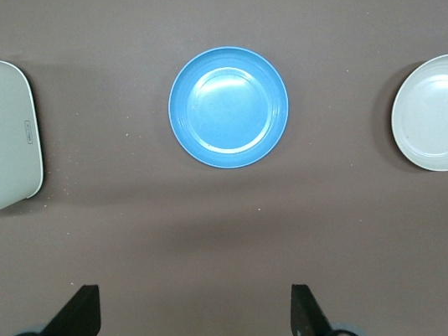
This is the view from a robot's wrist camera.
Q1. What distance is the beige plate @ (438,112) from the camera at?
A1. ~0.572 metres

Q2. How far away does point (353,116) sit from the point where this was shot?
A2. ~0.575 metres

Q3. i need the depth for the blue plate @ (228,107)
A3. ~0.556 metres

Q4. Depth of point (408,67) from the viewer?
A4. ~0.563 metres

